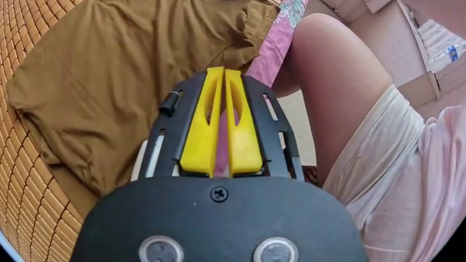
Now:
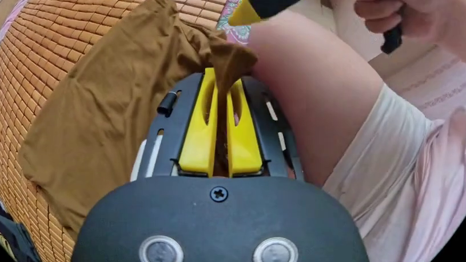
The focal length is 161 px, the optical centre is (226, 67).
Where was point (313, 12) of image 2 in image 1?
hidden
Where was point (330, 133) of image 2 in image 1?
[358, 101]
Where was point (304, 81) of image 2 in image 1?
[342, 61]
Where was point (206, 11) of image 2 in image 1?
out of view
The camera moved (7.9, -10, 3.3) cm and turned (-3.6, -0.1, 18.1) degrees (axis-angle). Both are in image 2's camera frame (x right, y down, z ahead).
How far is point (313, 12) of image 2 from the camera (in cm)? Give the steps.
Same point in image 1: hidden, so can't triangulate
Estimated depth ≈ 105.9 cm
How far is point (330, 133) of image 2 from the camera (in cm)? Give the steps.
Same point in image 1: (358, 101)
Lens distortion: too large to triangulate
Estimated depth ≈ 15.4 cm
